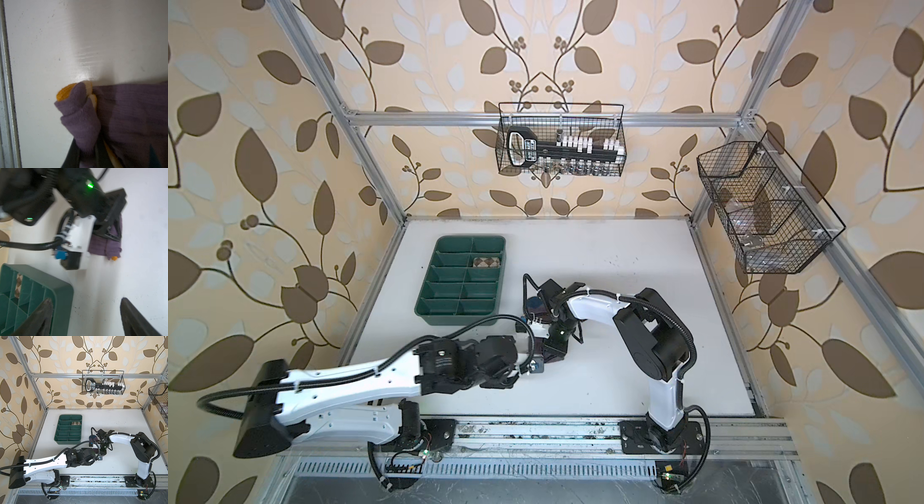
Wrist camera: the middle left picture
sideways offset the purple sock at pixel [104, 245] vs gripper
Roughly is fine. Answer in a sentence. Lining my fingers up with the purple sock at pixel [104, 245] takes a sideways move of 5 cm right.
What's the along-axis gap between the gripper tips and the purple sock at pixel [104, 245]? Roughly is fine. Answer in a sentence. To be level with the purple sock at pixel [104, 245], the gripper must still advance 18 cm.
